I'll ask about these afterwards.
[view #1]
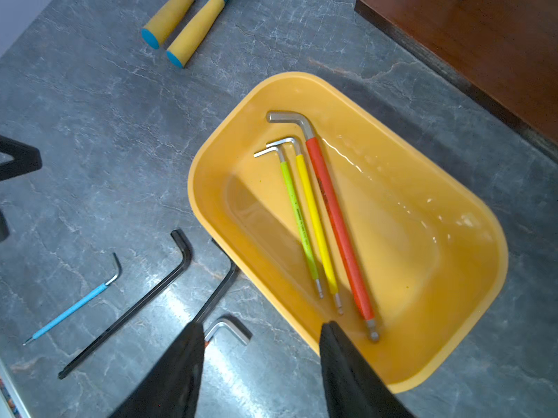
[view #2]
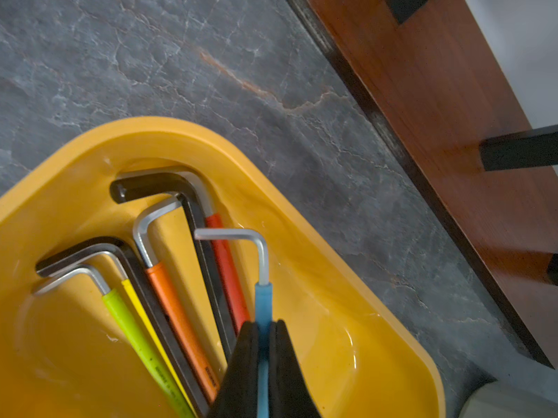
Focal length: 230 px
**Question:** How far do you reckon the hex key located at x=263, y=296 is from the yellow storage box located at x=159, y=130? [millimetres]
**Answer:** 73

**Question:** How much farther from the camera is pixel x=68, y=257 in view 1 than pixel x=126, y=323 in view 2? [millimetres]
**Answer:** 140

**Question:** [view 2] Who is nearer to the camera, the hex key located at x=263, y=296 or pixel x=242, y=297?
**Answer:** hex key located at x=263, y=296

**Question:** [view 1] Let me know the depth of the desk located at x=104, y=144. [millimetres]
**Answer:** 293

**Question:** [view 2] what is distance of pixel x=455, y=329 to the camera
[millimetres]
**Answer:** 252

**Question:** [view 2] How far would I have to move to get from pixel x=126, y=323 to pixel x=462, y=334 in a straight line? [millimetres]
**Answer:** 306

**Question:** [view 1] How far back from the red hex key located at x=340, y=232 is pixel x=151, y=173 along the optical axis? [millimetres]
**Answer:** 39

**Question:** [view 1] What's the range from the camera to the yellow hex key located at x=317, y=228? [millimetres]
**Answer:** 249

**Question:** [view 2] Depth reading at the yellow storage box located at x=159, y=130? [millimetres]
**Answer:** 88

